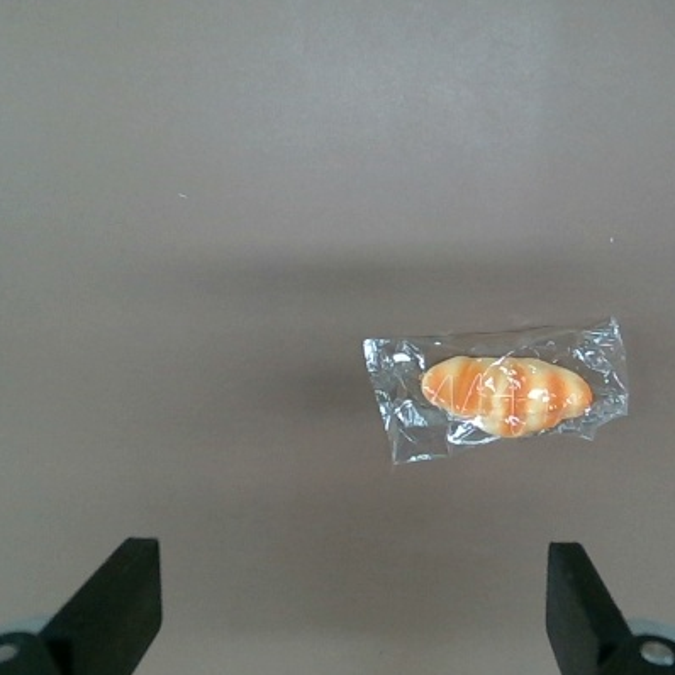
Operator: Along the approach direction, how far must the gripper still advance to reach the bread roll? Measure in meters. Return JSON.
Robot: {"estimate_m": 0.330}
Operator: On which side, left or right, of the fingers is the bread roll? Return JSON.
Robot: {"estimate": "right"}
